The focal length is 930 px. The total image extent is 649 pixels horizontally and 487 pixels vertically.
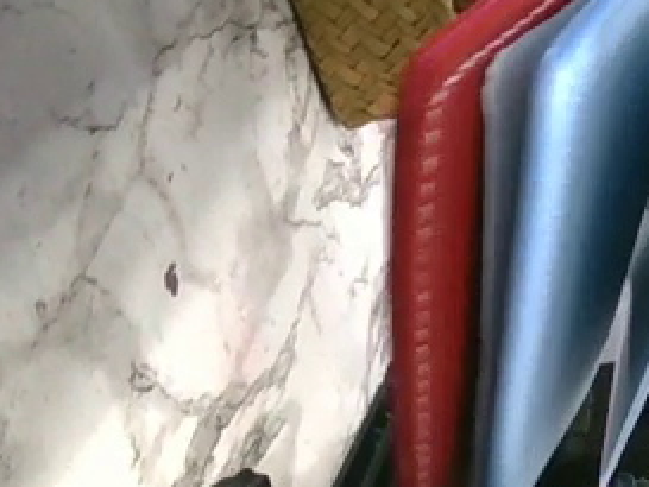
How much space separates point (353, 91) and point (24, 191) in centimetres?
19.6

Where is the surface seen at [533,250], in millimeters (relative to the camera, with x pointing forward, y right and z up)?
(98, 22, -1)

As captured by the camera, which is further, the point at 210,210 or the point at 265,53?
the point at 265,53

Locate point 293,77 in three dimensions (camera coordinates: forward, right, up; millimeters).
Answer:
(384, -11, 64)

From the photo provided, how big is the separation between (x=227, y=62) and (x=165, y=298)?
89 mm

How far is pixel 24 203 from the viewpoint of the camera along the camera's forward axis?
0.757 ft

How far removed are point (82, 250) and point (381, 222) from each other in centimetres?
25.7

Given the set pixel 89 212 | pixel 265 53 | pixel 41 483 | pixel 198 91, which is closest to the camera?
pixel 41 483

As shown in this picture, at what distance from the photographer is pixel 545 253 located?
10.1 centimetres

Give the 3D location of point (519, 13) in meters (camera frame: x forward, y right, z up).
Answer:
(0.093, 0.019, 0.022)

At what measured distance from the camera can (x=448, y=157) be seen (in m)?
0.09

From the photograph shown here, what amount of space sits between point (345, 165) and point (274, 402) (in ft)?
0.43

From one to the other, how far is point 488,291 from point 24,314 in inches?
6.03

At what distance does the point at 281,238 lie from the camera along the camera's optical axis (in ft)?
1.21

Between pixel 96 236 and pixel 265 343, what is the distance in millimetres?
108

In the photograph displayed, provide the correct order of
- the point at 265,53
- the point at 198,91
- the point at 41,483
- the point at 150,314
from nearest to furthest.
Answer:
the point at 41,483, the point at 150,314, the point at 198,91, the point at 265,53

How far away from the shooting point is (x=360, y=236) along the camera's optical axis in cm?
45.5

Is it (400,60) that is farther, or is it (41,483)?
(400,60)

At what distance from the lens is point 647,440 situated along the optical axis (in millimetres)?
440

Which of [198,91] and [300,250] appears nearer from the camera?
[198,91]

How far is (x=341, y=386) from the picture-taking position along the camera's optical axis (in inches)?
16.65

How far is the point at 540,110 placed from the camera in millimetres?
91

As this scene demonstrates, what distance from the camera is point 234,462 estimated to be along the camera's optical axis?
1.059 feet
